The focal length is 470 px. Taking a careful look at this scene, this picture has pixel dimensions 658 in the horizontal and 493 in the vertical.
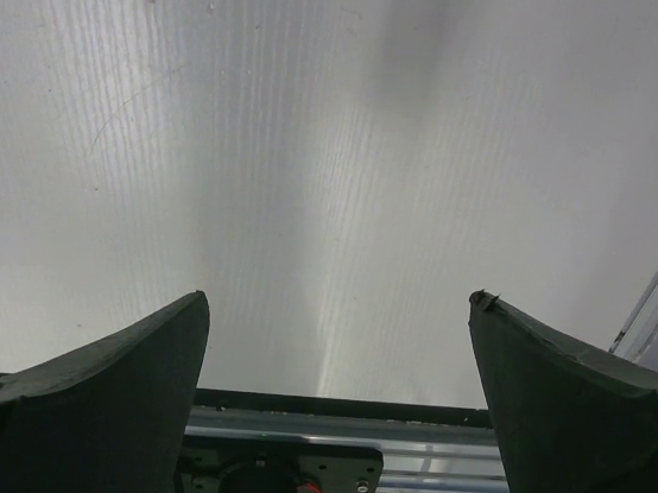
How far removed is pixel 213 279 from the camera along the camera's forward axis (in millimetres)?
285

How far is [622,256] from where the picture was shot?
277 mm

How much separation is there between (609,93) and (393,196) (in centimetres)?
11.8

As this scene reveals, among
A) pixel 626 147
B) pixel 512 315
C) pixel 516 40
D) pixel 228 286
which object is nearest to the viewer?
pixel 512 315

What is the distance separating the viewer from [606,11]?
0.203 metres

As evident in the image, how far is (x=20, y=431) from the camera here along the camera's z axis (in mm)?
63

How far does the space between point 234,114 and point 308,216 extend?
0.067 m

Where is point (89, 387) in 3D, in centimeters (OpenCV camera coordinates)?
(-4.1, 2.4, 8.0)

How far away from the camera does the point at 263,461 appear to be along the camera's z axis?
364mm

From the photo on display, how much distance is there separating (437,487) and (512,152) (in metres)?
0.312

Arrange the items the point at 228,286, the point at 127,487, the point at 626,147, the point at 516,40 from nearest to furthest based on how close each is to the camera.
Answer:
the point at 127,487 → the point at 516,40 → the point at 626,147 → the point at 228,286

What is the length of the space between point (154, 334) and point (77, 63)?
0.555ft

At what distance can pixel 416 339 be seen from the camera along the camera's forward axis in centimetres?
31.3

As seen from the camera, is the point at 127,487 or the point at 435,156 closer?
the point at 127,487

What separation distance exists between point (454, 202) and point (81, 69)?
0.649ft

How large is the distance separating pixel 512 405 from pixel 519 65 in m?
0.170

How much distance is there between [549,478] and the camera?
0.092m

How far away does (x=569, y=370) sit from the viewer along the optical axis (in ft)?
0.275

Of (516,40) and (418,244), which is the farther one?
(418,244)

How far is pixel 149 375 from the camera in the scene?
4.11 inches

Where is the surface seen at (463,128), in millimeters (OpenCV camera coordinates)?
(69, -60, 233)

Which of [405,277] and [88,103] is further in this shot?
[405,277]

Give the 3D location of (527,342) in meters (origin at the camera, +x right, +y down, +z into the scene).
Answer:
(0.044, 0.021, 0.101)
